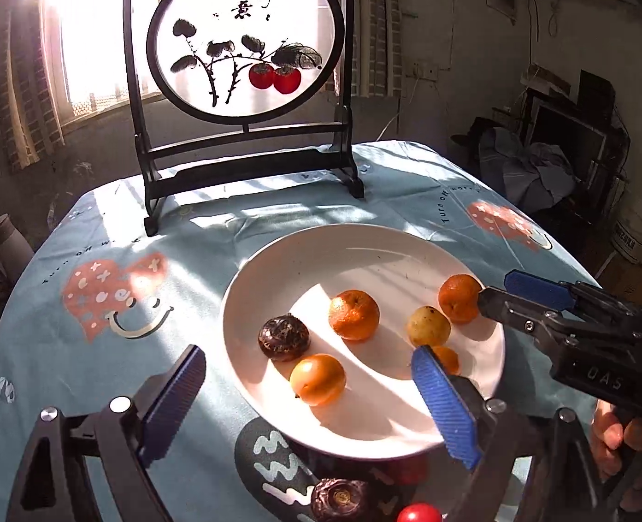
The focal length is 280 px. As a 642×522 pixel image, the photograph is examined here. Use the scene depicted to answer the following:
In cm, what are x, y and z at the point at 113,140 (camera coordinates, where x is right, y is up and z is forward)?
(-75.9, 45.7, 77.1)

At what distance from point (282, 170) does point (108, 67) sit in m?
0.882

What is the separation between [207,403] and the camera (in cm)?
19.3

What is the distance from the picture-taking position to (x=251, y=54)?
33.2cm

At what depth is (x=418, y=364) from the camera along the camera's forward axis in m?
0.110

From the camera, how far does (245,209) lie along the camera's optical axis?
1.337ft

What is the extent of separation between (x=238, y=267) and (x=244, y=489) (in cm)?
23.8

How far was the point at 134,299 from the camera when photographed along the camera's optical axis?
267mm

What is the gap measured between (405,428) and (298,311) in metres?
0.144

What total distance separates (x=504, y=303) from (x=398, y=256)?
0.635 ft

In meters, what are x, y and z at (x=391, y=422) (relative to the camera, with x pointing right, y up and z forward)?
(0.055, -0.120, 0.183)

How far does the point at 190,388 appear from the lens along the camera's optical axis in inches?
3.64

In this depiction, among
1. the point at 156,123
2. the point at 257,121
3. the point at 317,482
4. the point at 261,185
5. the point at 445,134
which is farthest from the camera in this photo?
the point at 445,134

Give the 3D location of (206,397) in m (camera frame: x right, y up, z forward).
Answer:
(-0.092, -0.111, 0.197)

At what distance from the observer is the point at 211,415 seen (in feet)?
0.608

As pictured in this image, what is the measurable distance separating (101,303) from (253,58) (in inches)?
15.54

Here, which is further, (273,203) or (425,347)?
(273,203)

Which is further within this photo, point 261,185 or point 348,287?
point 261,185

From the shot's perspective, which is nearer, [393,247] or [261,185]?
[393,247]

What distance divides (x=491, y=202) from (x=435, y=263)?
0.874ft

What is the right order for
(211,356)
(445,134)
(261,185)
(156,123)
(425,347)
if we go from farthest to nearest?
1. (445,134)
2. (156,123)
3. (261,185)
4. (211,356)
5. (425,347)

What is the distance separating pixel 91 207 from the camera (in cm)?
43.4

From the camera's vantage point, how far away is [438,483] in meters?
0.147
